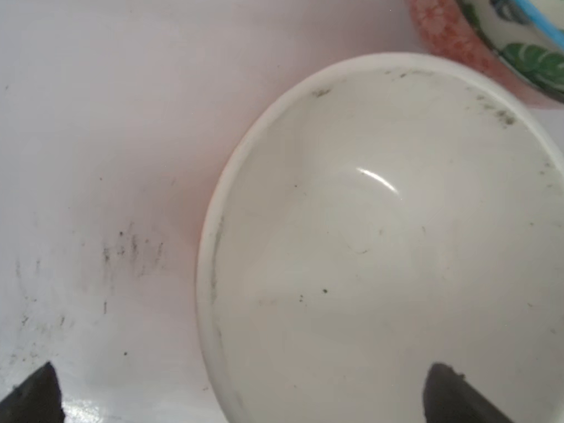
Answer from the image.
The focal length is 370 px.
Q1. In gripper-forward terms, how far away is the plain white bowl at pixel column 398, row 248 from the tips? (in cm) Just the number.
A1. 6.3

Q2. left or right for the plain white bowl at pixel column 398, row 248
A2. right

